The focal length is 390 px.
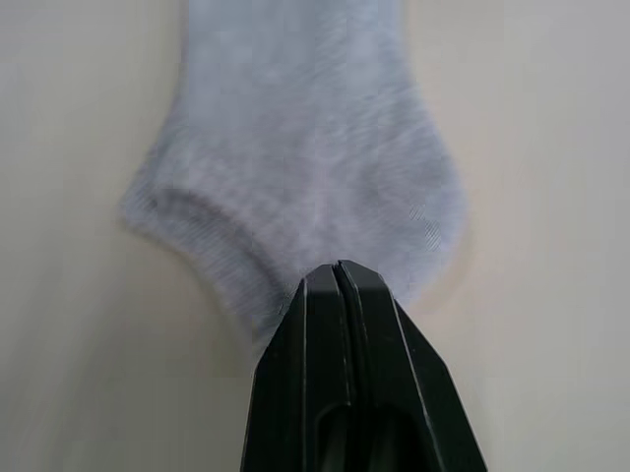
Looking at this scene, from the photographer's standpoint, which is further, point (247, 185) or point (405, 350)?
point (247, 185)

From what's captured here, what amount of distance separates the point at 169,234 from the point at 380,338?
7.2 cm

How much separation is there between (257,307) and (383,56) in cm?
9.5

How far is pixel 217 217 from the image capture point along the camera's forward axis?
105 mm

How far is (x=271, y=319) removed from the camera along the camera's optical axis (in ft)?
0.31

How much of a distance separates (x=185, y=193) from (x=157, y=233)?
0.052 ft

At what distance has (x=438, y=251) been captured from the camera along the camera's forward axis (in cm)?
10.7

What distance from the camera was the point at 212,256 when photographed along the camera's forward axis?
0.343 feet

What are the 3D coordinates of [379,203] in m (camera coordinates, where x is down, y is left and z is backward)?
(-0.008, -0.018, -0.110)

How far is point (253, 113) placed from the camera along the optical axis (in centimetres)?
12.2

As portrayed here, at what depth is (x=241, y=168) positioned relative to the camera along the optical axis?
11.1 cm

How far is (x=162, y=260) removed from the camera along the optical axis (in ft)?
0.36

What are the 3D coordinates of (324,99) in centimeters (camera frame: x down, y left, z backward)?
(-4.3, -0.3, -12.4)

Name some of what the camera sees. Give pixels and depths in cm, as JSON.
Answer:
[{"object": "socks", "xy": [294, 167], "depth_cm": 11.1}]

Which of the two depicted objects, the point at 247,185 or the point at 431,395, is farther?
the point at 247,185

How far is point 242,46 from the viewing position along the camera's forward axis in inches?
5.63

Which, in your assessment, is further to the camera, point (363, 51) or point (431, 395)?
point (363, 51)
